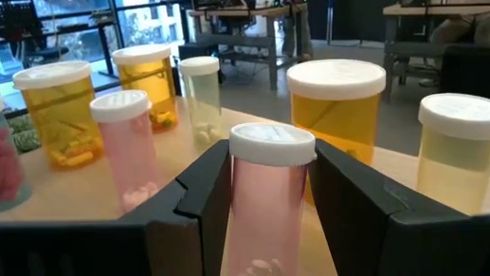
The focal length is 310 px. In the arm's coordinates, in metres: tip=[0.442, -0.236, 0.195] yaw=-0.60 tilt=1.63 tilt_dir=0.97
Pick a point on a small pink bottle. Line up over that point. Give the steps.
Small pink bottle: at (268, 200)
Where the gripper would land: (282, 271)
Gap right in the picture: about -0.004 m
Gap up in the picture: about -0.021 m (measured parallel to the ground, though from here the point appears above the landing spot)
Picture right, in the arm's axes = (cos(yaw), sin(yaw)) = (cos(-0.60), sin(-0.60)) = (0.825, -0.565)
Picture up, in the arm's axes = (-sin(yaw), cos(yaw)) = (0.565, 0.825)
Move = gap right * picture right + gap up * picture up = -0.004 * (0.825, -0.565) + (-0.021) * (0.565, 0.825) = (-0.015, -0.015) m
Target = tip + move = (0.442, -0.236) + (-0.015, -0.015) = (0.427, -0.251) m
Length of the move = sqrt((-0.015)^2 + (-0.015)^2) = 0.021 m
Lined up before moving (within 0.02 m)? 0.021 >= 0.02, so no
